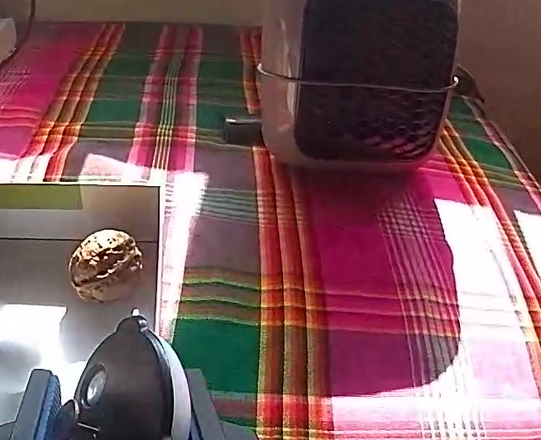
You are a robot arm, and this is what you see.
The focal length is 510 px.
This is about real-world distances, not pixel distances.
The distance from point (332,389) to point (319,156) is 13.7 cm.
Checking point (319,156) against point (332,389), the farther from the camera turns out to be point (319,156).
The direct distance between point (493,296) and point (285,251) works out to 11.8 cm.
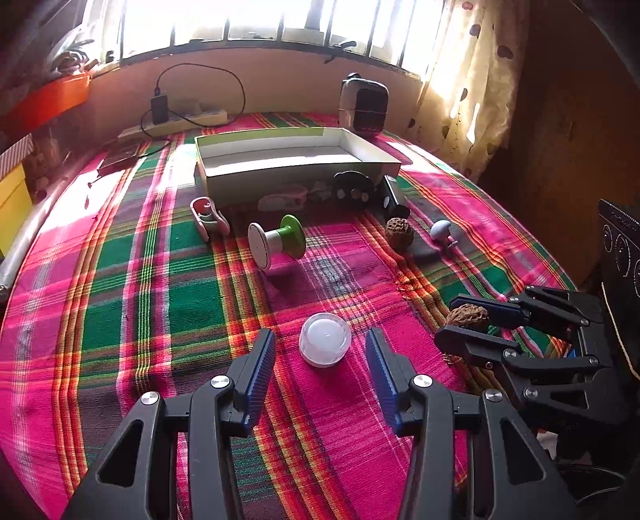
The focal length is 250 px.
The distance from point (505,189) to point (265,147) is 95.4 cm.
Checking point (332,323) against point (161,248), the farther from the camera turns out to be point (161,248).
The direct distance between point (158,380) and point (332,323) works out to 10.5 cm.
